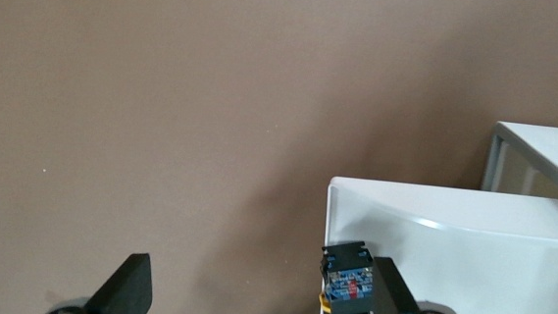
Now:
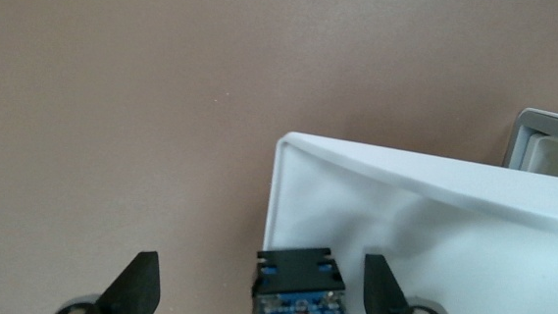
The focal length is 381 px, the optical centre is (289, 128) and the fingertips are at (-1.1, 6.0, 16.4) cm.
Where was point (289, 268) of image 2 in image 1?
[342, 256]
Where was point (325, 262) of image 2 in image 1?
[362, 250]
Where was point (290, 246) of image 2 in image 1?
[340, 242]
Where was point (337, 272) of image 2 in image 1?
[370, 256]
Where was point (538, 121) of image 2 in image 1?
[505, 133]
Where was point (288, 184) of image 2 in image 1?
[337, 207]
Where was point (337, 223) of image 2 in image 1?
[369, 226]
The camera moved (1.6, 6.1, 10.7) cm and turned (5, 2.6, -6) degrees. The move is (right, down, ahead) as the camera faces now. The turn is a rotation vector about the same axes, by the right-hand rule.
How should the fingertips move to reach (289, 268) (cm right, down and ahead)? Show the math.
Same point in image 1: (342, 256)
Lens distortion: small
Corrected for the turn = (342, 256) rotated by (-5, -2.6, 6) degrees = (310, 298)
Parallax in y = 298 - 268 = 30 px
Pixels from centre = 298 - 128 = 170 px
Depth = (focal length * move down - pixels from centre * move ahead) / parallax = (381 * 6.1 - 170 * 10.7) / 30 = (2324.1 - 1819) / 30 = 505.1 / 30 = 16.8 cm
Right of the camera = (x - centre x) * depth / focal length = (289 - 289) * 16.8 / 381 = 0.0 cm
Down from the camera = (y - centre y) * depth / focal length = (268 - 128) * 16.8 / 381 = 6.2 cm
Offset = (right, down, depth) - fingertips = (0.0, 6.2, 16.8) - (-1.1, 6.0, 16.4) = (1.1, 0.2, 0.4) cm
Would the fingertips close on that exact spot? yes
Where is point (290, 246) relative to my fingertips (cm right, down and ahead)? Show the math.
Same point in image 1: (340, 242)
Lens distortion: small
Corrected for the turn = (340, 242) rotated by (-5, -2.6, 6) degrees = (310, 283)
Parallax in y = 283 - 246 = 37 px
Pixels from centre = 283 - 128 = 155 px
Depth = (focal length * move down - pixels from centre * move ahead) / parallax = (381 * 6.1 - 155 * 10.7) / 37 = (2324.1 - 1658.5) / 37 = 665.6 / 37 = 18.0 cm
Right of the camera = (x - centre x) * depth / focal length = (290 - 289) * 18.0 / 381 = 0.0 cm
Down from the camera = (y - centre y) * depth / focal length = (246 - 128) * 18.0 / 381 = 5.6 cm
Offset = (right, down, depth) - fingertips = (0.0, 5.6, 18.0) - (-1.1, 6.0, 16.4) = (1.1, -0.4, 1.6) cm
Would the fingertips close on that exact spot? maybe
